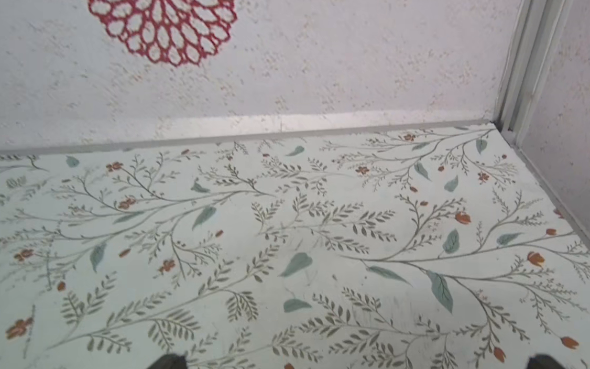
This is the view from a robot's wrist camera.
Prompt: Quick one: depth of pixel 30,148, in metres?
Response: about 0.553 metres

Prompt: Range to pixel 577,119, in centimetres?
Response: about 35.9 centimetres

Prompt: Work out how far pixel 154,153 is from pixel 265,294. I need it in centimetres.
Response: about 25.9 centimetres

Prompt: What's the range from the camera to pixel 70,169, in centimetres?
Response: about 47.6 centimetres

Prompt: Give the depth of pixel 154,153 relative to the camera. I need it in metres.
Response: about 0.482 metres

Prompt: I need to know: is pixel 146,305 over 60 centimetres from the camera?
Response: no

